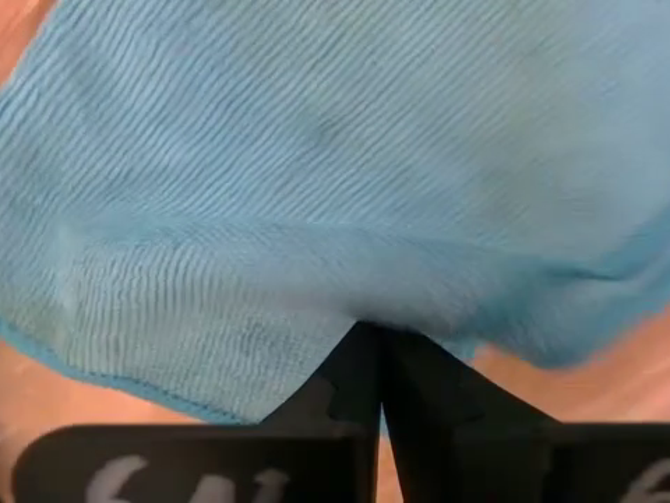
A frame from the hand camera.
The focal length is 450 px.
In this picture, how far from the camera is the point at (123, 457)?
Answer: Approximately 3.5 cm.
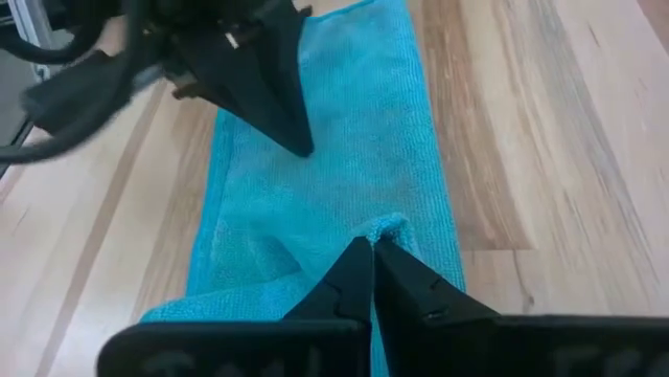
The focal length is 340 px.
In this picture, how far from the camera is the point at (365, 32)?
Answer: Approximately 24.9 cm.
